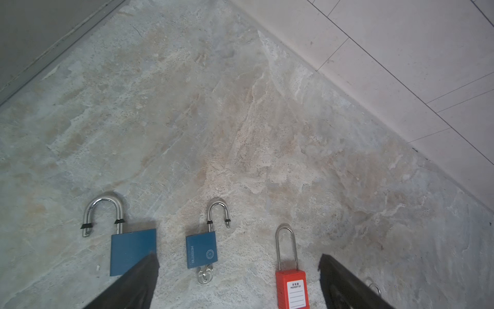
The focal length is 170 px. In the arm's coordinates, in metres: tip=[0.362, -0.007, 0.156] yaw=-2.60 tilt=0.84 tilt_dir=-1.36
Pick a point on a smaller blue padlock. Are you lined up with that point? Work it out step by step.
Smaller blue padlock: pixel (201, 250)
Spot straight below the gripper: (198, 242)
Error right in the image: about 0.005 m
Error up in the image: about -0.008 m
Image right, in the arm's axes = (cos(yaw), sin(yaw)) = (cos(-2.60), sin(-2.60)) = (-0.857, -0.516)
Image up, in the arm's axes = (-sin(yaw), cos(yaw)) = (0.516, -0.857)
Move = error right * image right + error up * image up = 0.005 * (-0.857, -0.516) + (-0.008) * (0.516, -0.857) = (-0.008, 0.004) m
Target = tip + move = (0.362, -0.007) + (-0.008, 0.004) = (0.354, -0.003) m
Distance to move = sqrt((-0.008)^2 + 0.004^2) = 0.009 m
Lined up (within 0.02 m)? 0.009 < 0.02, so yes
